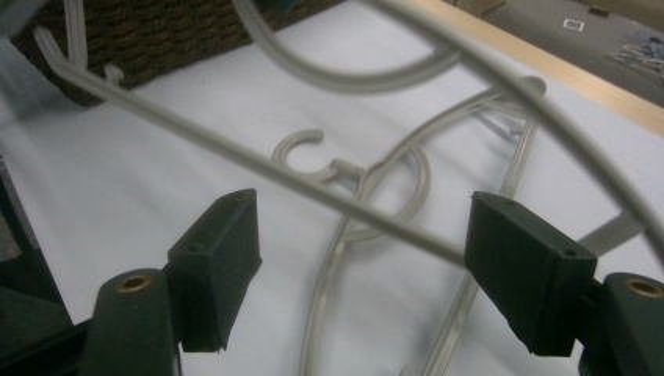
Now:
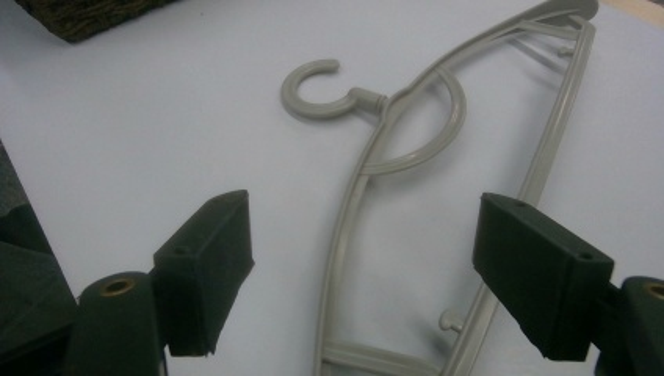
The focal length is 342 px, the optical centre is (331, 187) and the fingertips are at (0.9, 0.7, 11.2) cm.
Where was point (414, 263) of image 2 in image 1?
[382, 322]
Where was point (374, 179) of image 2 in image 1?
[350, 246]
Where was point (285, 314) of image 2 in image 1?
[270, 366]
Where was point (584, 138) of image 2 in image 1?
[531, 205]
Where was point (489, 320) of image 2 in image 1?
[446, 361]
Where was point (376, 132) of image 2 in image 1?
[355, 199]
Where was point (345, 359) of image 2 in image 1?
out of view
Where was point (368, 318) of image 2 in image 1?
[342, 370]
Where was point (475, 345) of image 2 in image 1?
out of view
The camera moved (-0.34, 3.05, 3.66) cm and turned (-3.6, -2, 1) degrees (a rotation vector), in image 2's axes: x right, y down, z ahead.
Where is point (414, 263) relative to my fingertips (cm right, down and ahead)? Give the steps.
Match in image 1: (382, 322)
Lens distortion: small
With the camera's turn undone = (382, 322) rotated by (3.6, 2, -1) degrees = (395, 297)
Shift in y = 297 - 263 = 34 px
Pixels from centre = 297 - 187 = 110 px
Depth = (focal length · move down - pixels from centre · move ahead) / shift = (342 · 3.05 - 110 · 3.66) / 34 = (1043.1 - 402.6) / 34 = 640.5 / 34 = 18.8 cm
Right of the camera = (x - centre x) · depth / focal length = (414 - 331) · 18.8 / 342 = 4.6 cm
Down from the camera = (y - centre y) · depth / focal length = (263 - 187) · 18.8 / 342 = 4.2 cm
Offset = (right, down, depth) - fingertips = (4.6, 4.2, 18.8) - (0.9, 0.7, 11.2) = (3.7, 3.5, 7.6) cm
If I closed now, would that point be between the fingertips? no
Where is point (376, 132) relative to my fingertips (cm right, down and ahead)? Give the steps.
Match in image 1: (355, 199)
Lens distortion: small
With the camera's turn undone = (355, 199) rotated by (3.6, 2, -1) degrees = (367, 177)
Shift in y = 177 - 132 = 45 px
Pixels from centre = 177 - 187 = -10 px
Depth = (focal length · move down - pixels from centre · move ahead) / shift = (342 · 3.05 - (-10) · 3.66) / 45 = (1043.1 - (-36.6)) / 45 = 1079.7 / 45 = 24.0 cm
Right of the camera = (x - centre x) · depth / focal length = (376 - 331) · 24.0 / 342 = 3.2 cm
Down from the camera = (y - centre y) · depth / focal length = (132 - 187) · 24.0 / 342 = -3.9 cm
Offset = (right, down, depth) - fingertips = (3.2, -3.9, 24.0) - (0.9, 0.7, 11.2) = (2.3, -4.6, 12.8) cm
If I closed now, would that point be between the fingertips? no
